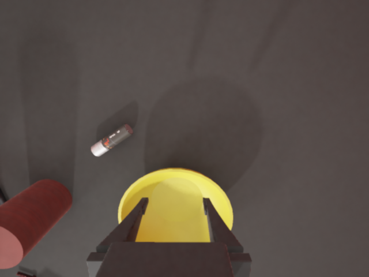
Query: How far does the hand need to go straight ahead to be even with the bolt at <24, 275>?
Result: 5.5 centimeters.
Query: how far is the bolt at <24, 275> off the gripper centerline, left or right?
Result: 23.9 centimeters to the left.
